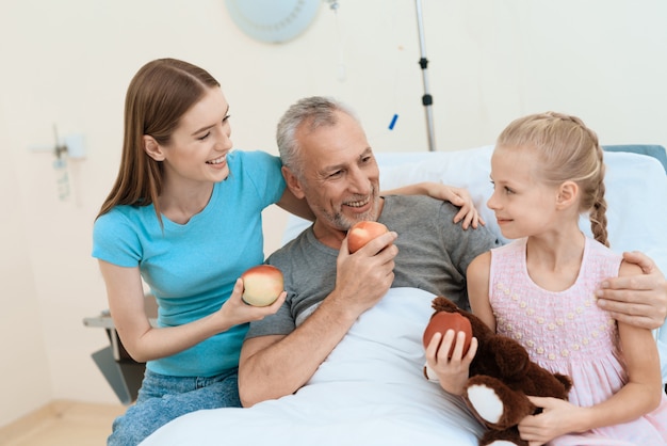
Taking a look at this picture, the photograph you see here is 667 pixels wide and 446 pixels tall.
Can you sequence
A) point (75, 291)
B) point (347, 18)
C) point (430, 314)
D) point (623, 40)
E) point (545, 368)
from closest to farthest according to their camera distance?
point (545, 368), point (430, 314), point (623, 40), point (347, 18), point (75, 291)

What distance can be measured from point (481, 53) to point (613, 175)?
31.2 inches

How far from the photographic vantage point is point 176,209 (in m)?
1.54

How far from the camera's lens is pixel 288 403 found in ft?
4.22

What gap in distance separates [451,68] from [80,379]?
87.0 inches

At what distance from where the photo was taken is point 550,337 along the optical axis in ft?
3.87

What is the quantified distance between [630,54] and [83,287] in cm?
241

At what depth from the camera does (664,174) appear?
1.53 m

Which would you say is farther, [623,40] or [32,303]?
[32,303]

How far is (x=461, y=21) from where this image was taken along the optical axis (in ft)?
7.25

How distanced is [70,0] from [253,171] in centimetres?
170

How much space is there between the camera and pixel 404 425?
1122mm

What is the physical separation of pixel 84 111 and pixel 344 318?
1.97 meters

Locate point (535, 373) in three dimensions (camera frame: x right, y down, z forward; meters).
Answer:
(0.32, 0.24, 1.10)

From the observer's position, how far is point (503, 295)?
1.22 m

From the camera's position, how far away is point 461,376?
116 cm

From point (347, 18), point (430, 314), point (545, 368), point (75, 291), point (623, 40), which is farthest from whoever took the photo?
point (75, 291)

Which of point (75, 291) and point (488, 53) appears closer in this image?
point (488, 53)

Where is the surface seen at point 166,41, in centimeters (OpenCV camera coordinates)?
(-66, -71, 271)

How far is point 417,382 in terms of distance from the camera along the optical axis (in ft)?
4.32

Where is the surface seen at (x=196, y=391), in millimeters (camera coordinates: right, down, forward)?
(-304, 373, 1531)

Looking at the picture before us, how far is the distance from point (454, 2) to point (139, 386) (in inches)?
63.3

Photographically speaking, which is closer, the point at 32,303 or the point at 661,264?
the point at 661,264
